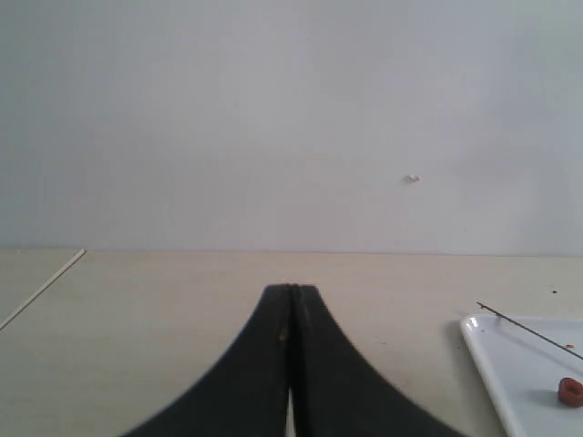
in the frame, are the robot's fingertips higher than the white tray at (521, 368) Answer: yes
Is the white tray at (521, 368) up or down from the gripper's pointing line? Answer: down
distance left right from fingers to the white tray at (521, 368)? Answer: 230 millimetres right
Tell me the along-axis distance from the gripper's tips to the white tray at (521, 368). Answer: 265 millimetres
